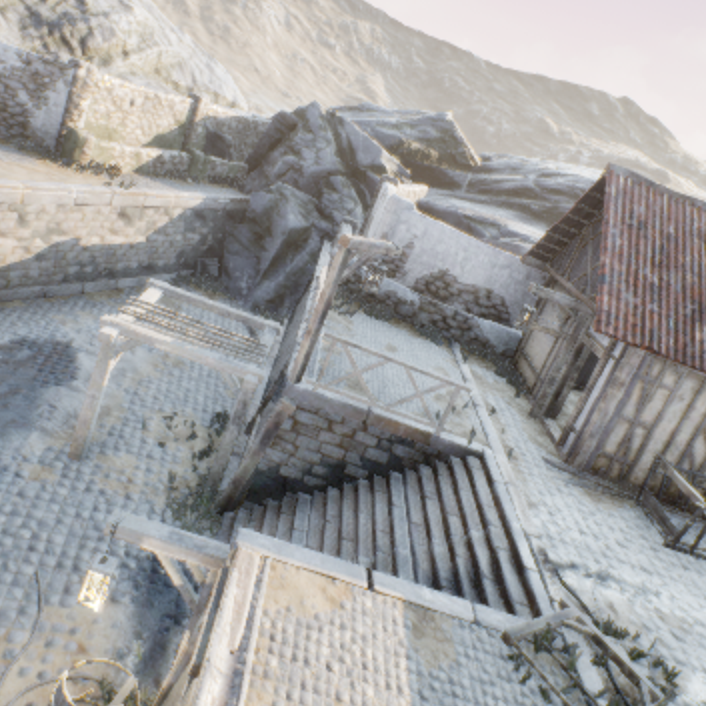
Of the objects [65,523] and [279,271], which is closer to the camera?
[65,523]

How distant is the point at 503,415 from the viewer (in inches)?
584

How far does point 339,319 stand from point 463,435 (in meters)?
5.18

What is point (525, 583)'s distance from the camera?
9403 millimetres

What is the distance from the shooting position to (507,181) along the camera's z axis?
104ft

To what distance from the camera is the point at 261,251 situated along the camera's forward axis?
82.8 feet

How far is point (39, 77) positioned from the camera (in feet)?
65.5

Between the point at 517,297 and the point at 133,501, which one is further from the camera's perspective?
the point at 517,297

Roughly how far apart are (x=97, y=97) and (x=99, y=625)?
17601 mm

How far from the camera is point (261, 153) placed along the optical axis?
2907 centimetres

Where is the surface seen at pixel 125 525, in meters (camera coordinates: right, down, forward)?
(-2.67, 1.97, 7.82)

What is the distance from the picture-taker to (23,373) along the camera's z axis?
15257 millimetres

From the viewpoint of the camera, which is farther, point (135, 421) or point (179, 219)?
point (179, 219)

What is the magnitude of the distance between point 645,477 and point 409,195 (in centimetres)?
1681

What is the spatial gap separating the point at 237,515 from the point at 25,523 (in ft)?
12.3

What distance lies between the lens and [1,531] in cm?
1101

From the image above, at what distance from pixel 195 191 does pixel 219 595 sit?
64.5 ft

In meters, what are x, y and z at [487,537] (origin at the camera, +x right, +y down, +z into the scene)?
(2.16, 2.88, 10.53)

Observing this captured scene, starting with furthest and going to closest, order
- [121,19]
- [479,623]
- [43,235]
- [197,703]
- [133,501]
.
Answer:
1. [121,19]
2. [43,235]
3. [133,501]
4. [479,623]
5. [197,703]

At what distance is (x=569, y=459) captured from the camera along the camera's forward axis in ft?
44.5

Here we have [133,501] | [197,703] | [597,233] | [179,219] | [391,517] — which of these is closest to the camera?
[197,703]

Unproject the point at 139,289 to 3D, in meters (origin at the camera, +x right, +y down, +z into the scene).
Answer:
(-7.45, -2.34, 22.37)

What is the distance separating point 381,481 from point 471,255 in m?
8.20
